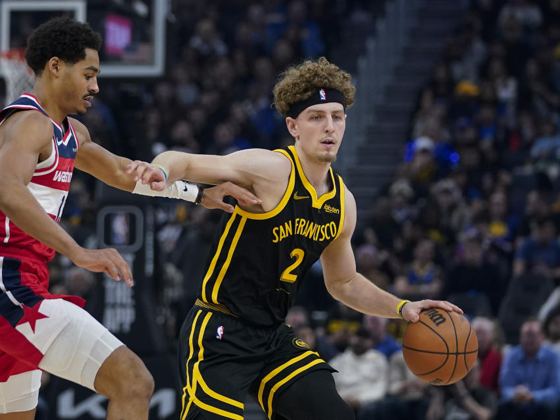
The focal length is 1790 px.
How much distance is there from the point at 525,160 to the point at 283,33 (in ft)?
30.2

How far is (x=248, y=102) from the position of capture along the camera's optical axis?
31.2 metres

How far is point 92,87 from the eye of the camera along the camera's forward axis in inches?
331

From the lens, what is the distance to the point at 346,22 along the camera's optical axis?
1345 inches

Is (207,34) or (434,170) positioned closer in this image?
(434,170)

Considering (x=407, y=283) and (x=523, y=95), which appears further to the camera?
(x=523, y=95)

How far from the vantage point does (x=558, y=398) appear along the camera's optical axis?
16.4 metres

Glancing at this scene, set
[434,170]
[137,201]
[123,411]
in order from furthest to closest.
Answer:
1. [434,170]
2. [137,201]
3. [123,411]

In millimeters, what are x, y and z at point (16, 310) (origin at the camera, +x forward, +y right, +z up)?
(8012, -1182, -452)

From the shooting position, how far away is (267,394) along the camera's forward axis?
9.04 metres

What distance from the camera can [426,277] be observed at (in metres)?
21.5

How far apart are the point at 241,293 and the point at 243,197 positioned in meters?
0.56

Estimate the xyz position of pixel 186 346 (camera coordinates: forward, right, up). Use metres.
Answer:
(9.04, -0.47, -0.69)

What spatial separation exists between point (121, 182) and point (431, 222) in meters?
14.5

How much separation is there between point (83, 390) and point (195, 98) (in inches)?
610

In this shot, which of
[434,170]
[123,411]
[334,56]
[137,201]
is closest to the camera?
[123,411]

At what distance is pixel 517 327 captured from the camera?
20.5 m

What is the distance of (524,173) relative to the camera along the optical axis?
79.1ft

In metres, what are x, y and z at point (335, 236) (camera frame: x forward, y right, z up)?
(9.49, 0.30, -0.14)

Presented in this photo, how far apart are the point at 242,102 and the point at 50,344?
930 inches

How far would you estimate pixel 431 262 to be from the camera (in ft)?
71.2

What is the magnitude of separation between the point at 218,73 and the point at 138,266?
1533 cm

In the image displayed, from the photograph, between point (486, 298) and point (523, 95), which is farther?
point (523, 95)
